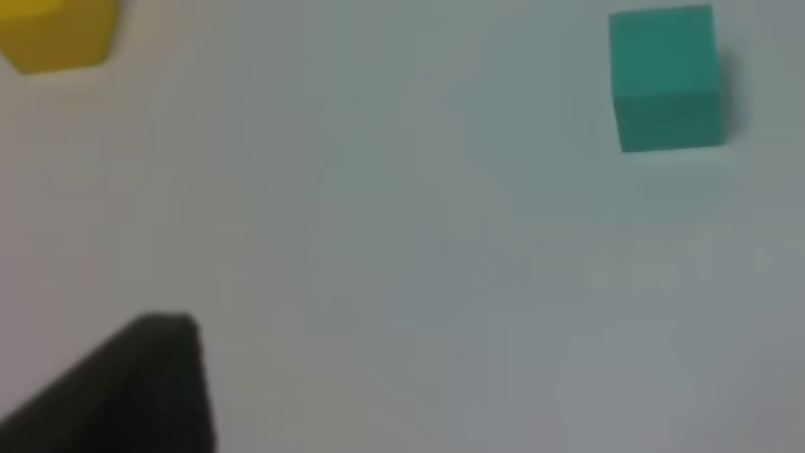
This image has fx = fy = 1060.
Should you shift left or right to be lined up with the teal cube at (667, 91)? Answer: right
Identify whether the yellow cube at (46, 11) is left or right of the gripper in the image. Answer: left
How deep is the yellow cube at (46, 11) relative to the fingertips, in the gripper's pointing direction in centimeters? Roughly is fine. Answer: 34 centimeters
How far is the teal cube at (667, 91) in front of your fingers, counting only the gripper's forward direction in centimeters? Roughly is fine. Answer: 26 centimeters
